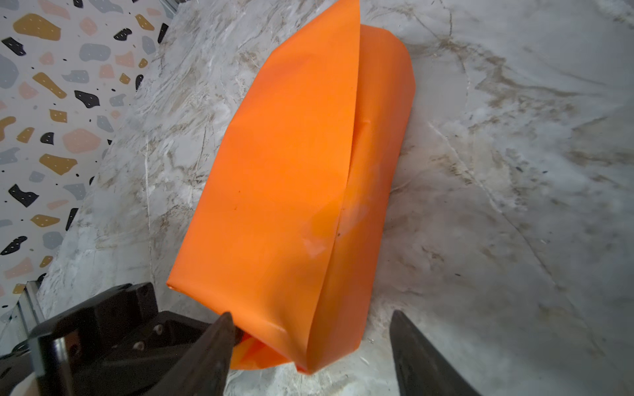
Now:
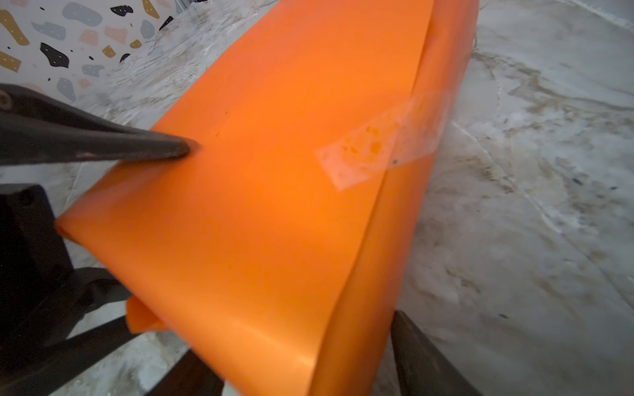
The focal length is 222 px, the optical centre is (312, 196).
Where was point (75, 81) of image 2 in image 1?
[108, 115]
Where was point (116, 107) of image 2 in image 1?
[153, 138]
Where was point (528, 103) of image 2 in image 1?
[491, 97]
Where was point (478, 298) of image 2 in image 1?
[443, 265]
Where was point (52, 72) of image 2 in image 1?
[89, 113]
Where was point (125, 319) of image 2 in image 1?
moved
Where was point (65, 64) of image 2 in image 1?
[97, 103]
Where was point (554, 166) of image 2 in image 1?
[504, 157]
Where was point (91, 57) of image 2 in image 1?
[113, 89]
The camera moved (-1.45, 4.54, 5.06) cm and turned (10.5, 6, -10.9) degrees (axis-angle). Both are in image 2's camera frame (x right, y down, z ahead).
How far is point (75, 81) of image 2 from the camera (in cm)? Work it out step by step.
Match in image 1: (108, 115)
Lens distortion: small, but non-square pixels can throw off triangulation
Estimated depth ≈ 47.9 cm
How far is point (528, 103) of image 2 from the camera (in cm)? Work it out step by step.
Match in image 1: (491, 97)
Lens distortion: small
With the camera's turn undone = (491, 97) rotated by (-10.5, -6, 10.9) degrees = (458, 176)
Disparity in y = 176 − 103 = 73 px
Pixels from centre = 176 − 196 = -20 px
Depth = (focal length × move down − pixels from centre × move ahead) ÷ disparity = (222 × 4.54 − (-20) × 5.06) ÷ 73 = (1007.88 − (-101.2)) ÷ 73 = 1109.08 ÷ 73 = 15.2 cm
